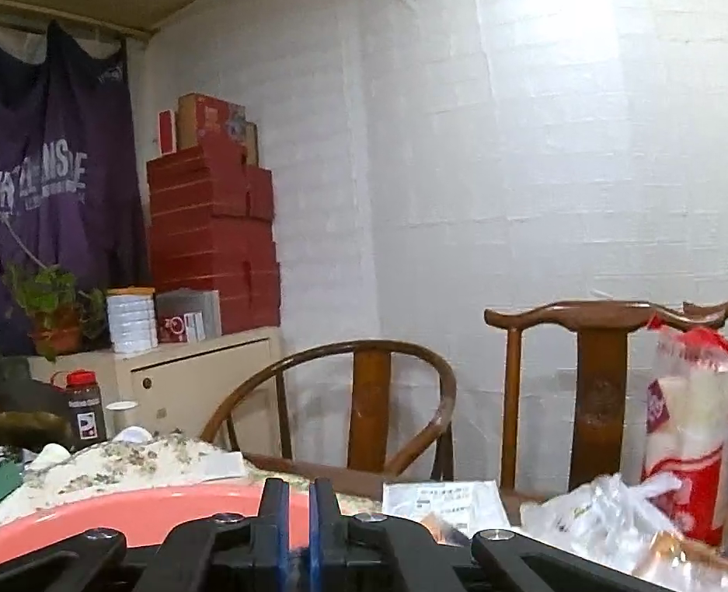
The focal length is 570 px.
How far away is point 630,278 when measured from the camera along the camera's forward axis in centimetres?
140.6

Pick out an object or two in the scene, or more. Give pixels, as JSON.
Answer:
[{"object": "grey glove", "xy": [296, 587]}]

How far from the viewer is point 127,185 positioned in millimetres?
2002

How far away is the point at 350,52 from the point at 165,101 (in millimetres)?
802

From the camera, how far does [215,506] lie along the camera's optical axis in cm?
55.0

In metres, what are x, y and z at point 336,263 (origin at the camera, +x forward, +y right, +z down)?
(1.842, -0.084, -0.103)

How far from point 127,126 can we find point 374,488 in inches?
69.90

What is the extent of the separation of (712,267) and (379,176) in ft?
3.252

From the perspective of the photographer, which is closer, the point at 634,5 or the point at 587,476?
the point at 587,476

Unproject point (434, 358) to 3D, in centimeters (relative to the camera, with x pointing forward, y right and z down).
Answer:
(153.9, 18.9, 16.2)

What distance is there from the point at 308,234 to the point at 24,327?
36.70 inches

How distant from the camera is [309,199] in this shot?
1869 millimetres

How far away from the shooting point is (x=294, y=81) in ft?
6.105

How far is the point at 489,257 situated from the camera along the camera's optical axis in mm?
1590

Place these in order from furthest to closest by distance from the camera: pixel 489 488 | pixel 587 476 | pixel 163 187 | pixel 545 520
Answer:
pixel 163 187
pixel 587 476
pixel 489 488
pixel 545 520

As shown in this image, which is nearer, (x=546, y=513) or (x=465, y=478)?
(x=546, y=513)

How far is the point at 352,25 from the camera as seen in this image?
1.747m

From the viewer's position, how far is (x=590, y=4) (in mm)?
1367
